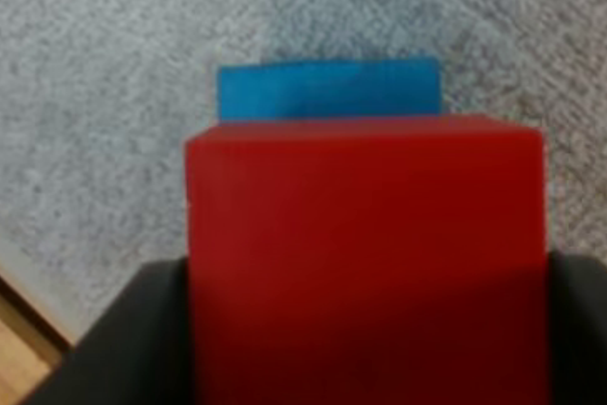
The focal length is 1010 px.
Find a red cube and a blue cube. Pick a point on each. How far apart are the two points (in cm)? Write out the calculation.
Red cube: at (366, 284), depth ~ 11.5 cm
Blue cube: at (327, 90), depth ~ 18.2 cm
Gap across the image ~ 2.4 cm
Depth gap = 18.2 - 11.5 = 6.7 cm
Total distance = sqrt(gap across the image**2 + depth gap**2) = sqrt(2.4**2 + 6.7**2) = 7.1 cm
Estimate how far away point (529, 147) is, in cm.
11.7
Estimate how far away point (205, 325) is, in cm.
11.6
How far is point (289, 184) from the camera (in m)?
0.116
